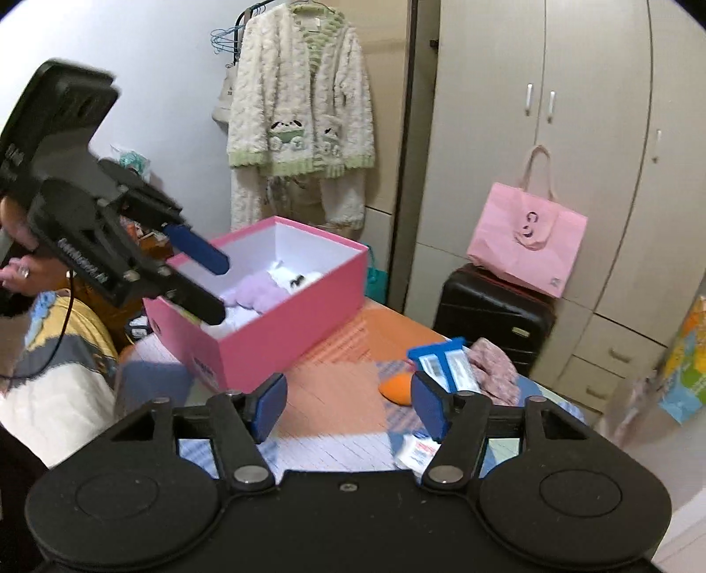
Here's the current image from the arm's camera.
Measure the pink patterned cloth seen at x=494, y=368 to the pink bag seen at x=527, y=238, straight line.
Approximately 597 millimeters
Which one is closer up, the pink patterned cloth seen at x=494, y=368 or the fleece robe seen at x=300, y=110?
The pink patterned cloth
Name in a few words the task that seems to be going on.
Putting items into a pink box
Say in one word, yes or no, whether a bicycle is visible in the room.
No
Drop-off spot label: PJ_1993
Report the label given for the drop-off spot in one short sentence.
The drop-off spot label is PJ_1993.
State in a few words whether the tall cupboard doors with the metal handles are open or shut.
They are shut
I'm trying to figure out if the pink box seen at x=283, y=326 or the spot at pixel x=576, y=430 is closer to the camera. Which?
The spot at pixel x=576, y=430
